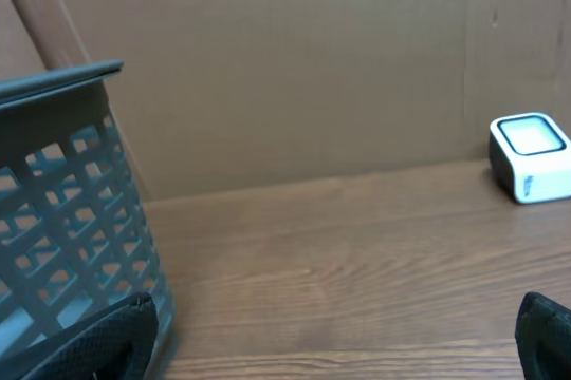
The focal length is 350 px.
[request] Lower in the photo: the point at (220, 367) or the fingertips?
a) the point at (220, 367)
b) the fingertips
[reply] a
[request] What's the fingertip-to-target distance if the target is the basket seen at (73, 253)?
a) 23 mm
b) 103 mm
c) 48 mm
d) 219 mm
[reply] d
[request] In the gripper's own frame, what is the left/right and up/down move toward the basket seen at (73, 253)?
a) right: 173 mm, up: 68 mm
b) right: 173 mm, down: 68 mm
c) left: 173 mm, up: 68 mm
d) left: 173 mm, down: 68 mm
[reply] d
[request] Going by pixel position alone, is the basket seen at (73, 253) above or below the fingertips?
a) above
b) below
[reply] a
